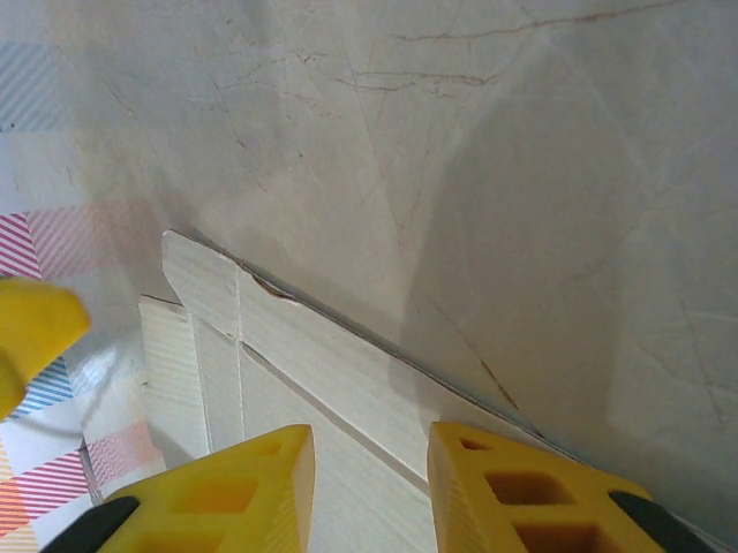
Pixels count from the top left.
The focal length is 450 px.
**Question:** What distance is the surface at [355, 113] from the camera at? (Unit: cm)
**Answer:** 9 cm.

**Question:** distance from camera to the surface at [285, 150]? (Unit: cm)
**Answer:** 11 cm.

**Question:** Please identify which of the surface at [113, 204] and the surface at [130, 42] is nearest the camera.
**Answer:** The surface at [130, 42].

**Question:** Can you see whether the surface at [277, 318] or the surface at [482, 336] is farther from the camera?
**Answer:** The surface at [277, 318].

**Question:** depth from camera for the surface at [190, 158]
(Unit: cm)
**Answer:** 15 cm.

